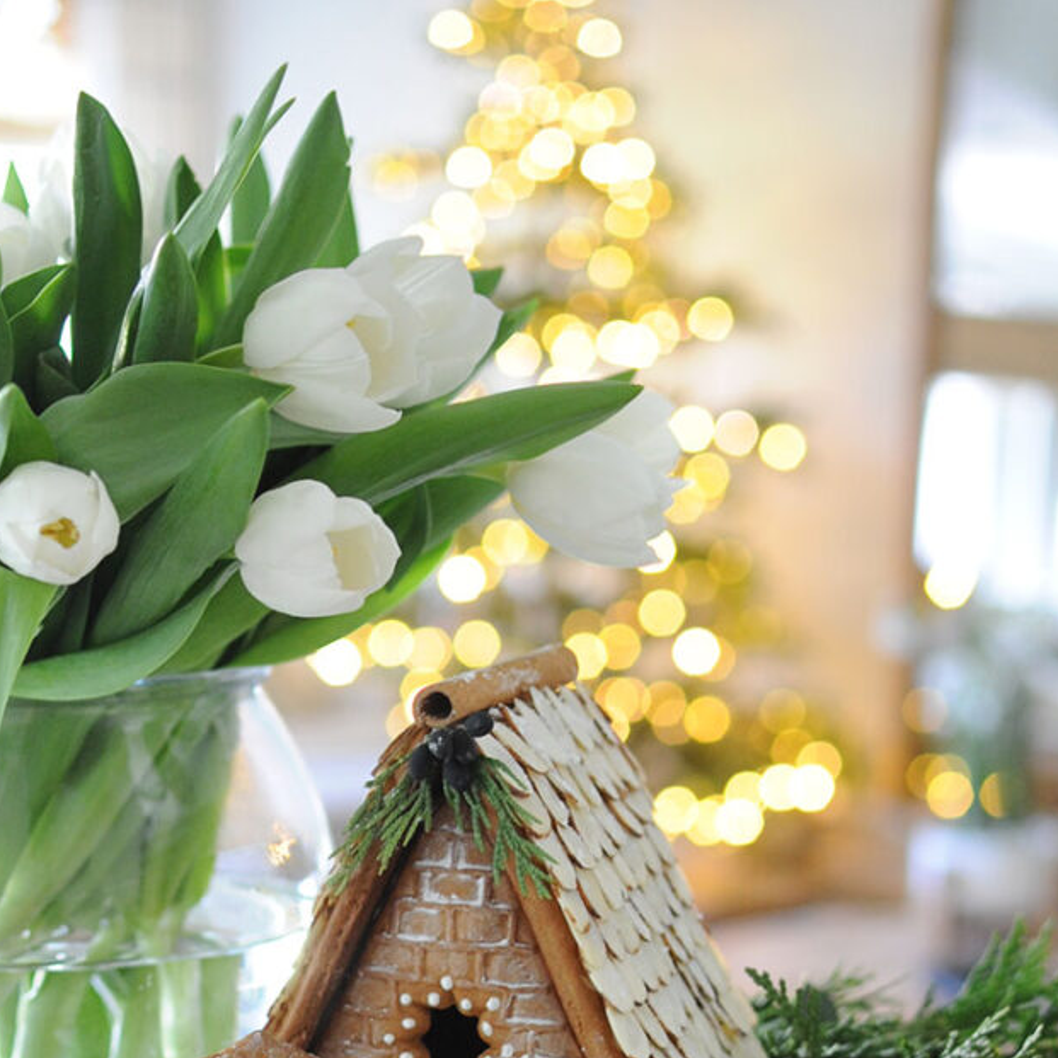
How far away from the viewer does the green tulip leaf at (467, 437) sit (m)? 0.791 m
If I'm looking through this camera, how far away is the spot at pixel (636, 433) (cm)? 84.3 cm
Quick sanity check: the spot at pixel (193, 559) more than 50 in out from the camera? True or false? false
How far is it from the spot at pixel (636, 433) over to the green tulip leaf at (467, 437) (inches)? 2.9 in
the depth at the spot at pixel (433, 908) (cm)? 76.9 cm
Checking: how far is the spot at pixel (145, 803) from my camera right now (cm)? 81.6 cm
